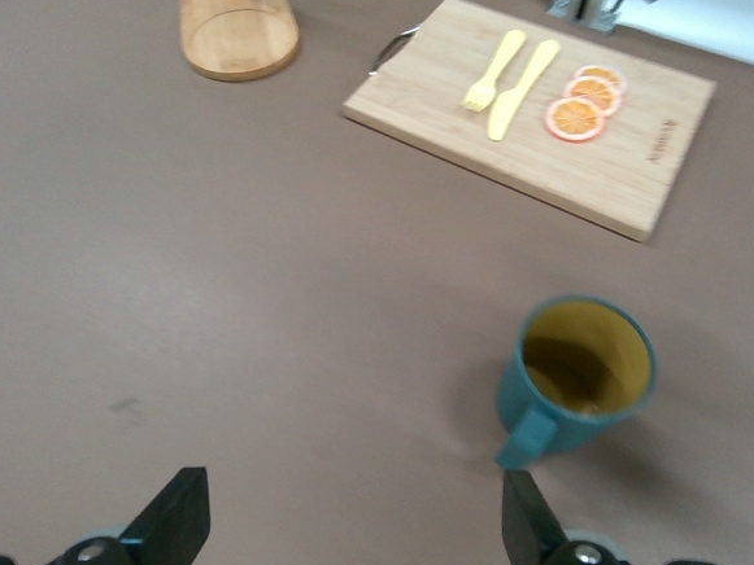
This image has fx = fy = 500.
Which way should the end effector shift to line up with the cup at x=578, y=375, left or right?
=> Right, no doubt.
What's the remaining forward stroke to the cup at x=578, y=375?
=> 22.1 centimeters ahead.
